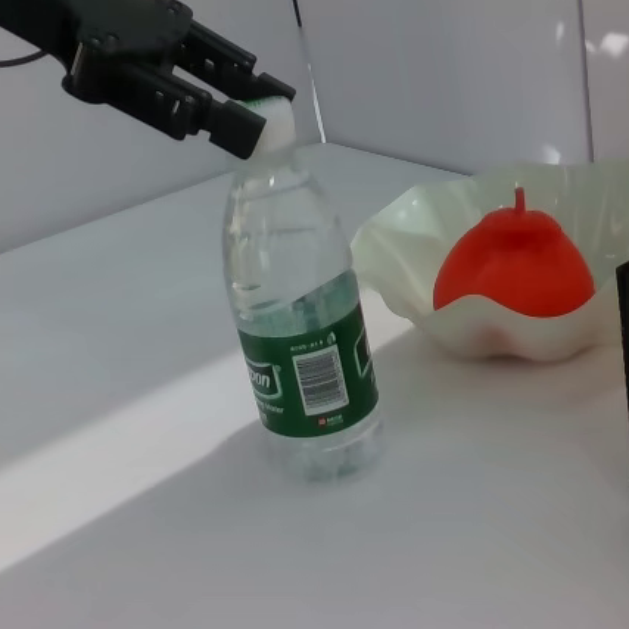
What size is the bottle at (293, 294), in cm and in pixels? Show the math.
Actual size ≈ 17.8 cm
Edge pixels: (251, 103), (334, 477)
Size in pixels = √((334 − 251)² + (477 − 103)²) = 383 px
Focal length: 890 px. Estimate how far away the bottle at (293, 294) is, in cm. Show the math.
Distance from the camera = focal length × actual size ÷ size in pixels = 890 × 17.8 ÷ 383 = 41.4 cm
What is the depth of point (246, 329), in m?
0.398
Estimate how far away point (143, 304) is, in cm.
68.3
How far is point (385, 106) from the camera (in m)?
0.880
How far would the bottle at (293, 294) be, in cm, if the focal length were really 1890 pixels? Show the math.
Distance from the camera = focal length × actual size ÷ size in pixels = 1890 × 17.8 ÷ 383 = 87.8 cm
